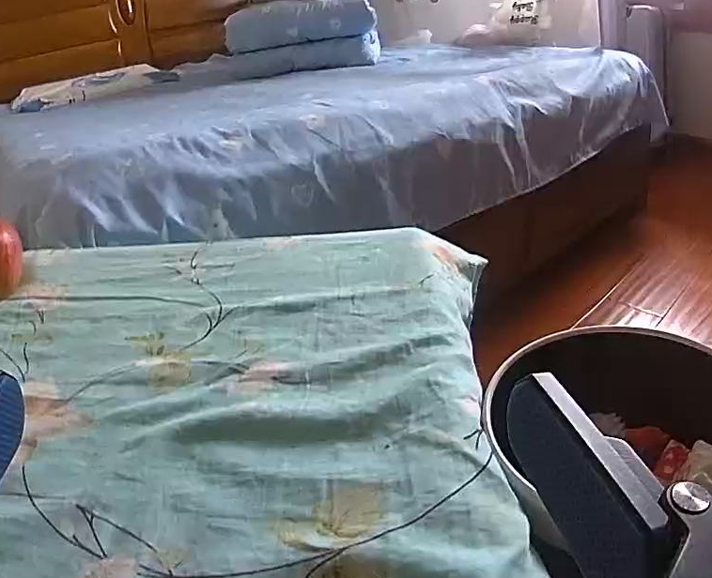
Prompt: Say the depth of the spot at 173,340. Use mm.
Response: 426 mm

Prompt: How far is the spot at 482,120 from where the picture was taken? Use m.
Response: 1.064 m

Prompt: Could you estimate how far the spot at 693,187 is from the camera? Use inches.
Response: 76.0 in

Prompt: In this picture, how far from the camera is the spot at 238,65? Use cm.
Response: 191.6 cm

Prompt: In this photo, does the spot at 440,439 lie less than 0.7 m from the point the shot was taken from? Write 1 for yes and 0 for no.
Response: 1

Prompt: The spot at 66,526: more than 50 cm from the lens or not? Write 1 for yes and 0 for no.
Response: 0

